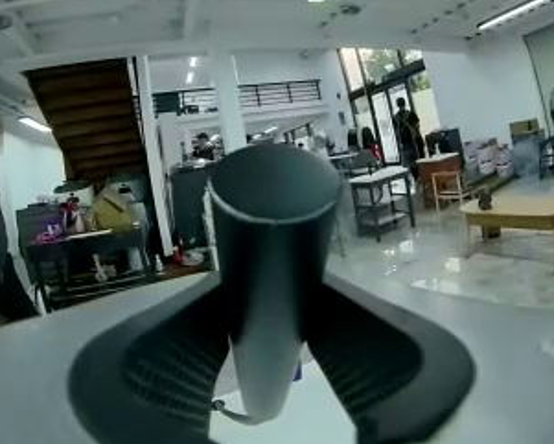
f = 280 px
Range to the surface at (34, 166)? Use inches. 173.8 in or so.
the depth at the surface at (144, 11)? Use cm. That's 198.1 cm.
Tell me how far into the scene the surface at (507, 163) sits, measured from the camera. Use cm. Looks like 436.0 cm.
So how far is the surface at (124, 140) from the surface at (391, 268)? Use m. Somewhere around 3.980 m.
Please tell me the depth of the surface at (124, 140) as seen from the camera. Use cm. 378.2 cm, roughly.
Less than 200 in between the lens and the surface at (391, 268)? yes
